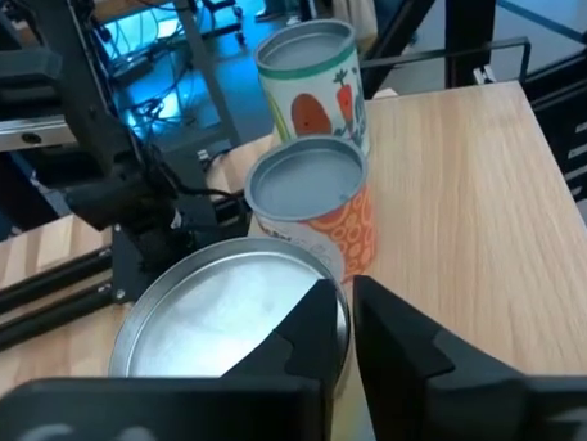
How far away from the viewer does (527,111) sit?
276mm

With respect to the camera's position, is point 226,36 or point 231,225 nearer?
point 231,225

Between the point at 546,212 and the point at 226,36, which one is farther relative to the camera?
the point at 226,36

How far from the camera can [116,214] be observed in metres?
0.38

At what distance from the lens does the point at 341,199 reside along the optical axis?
19.2cm

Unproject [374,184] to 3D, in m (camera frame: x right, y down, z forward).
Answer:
(0.052, -0.023, 0.265)

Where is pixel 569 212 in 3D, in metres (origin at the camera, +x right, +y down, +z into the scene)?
(0.148, -0.004, 0.217)

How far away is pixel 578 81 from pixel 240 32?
7.407 feet

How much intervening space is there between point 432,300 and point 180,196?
345mm

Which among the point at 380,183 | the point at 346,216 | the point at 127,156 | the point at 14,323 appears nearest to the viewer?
the point at 346,216

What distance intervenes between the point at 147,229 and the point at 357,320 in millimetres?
347

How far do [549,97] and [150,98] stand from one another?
231.9 cm

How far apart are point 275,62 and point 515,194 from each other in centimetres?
15.5

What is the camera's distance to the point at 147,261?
436mm

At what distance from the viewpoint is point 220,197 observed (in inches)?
19.48

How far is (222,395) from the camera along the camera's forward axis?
35 mm

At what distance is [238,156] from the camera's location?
1.834ft

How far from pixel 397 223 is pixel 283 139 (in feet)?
0.28

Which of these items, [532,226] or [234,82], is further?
[234,82]

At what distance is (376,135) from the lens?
296 mm

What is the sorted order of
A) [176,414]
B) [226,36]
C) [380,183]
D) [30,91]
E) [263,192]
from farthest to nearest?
[226,36] > [380,183] > [263,192] > [30,91] > [176,414]

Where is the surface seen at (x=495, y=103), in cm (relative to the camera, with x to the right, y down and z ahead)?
(14.2, -8.2, 28.9)

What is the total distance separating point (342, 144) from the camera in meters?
0.21
